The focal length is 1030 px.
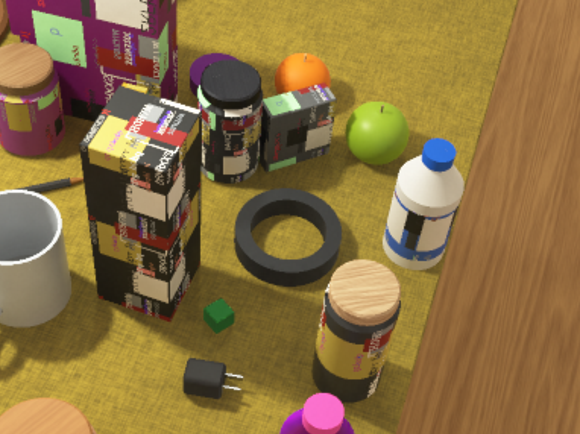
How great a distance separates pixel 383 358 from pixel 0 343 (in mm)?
348

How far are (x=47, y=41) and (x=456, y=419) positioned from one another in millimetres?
1056

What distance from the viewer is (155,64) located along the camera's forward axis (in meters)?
1.040

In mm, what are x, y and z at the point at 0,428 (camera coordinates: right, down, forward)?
(-217, 159, 782)

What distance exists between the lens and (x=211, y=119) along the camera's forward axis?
3.327ft

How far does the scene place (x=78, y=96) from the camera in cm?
110.4

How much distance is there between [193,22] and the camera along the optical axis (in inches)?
48.98

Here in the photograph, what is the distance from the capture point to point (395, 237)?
3.327ft

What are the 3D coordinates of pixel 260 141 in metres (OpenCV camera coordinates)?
(-0.031, -0.078, 1.088)

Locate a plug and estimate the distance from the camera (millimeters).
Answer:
[207, 378], 907 millimeters

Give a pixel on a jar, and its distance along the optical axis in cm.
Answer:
[356,330], 83.7 cm

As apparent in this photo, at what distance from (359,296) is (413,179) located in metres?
0.170

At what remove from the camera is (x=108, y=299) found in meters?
0.980

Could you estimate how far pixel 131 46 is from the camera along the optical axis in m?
1.030

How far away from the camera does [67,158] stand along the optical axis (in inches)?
43.02
